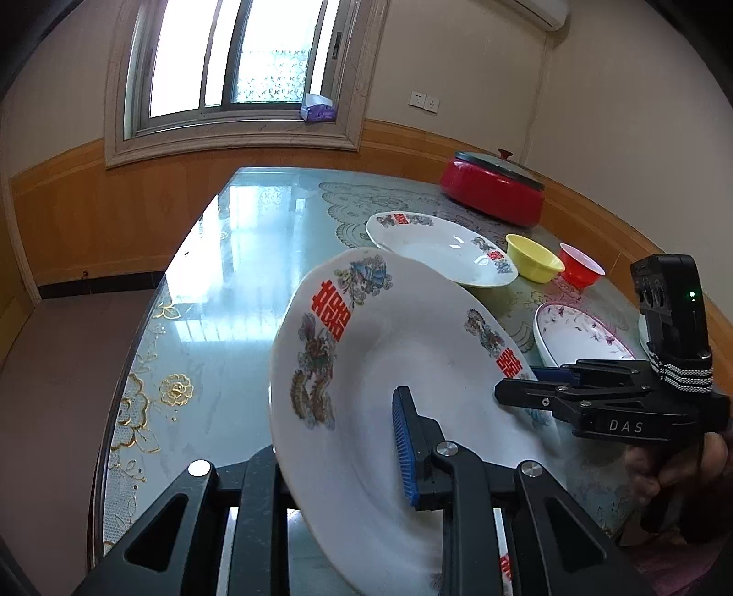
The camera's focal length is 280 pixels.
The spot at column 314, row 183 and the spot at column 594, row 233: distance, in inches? 56.6 in
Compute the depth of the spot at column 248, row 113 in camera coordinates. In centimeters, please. 104.3 cm
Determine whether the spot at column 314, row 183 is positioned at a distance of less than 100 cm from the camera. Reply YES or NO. YES
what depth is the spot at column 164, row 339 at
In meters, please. 0.193 m
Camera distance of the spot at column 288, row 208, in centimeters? 44.9 cm
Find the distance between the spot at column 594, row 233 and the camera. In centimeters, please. 108.1 cm
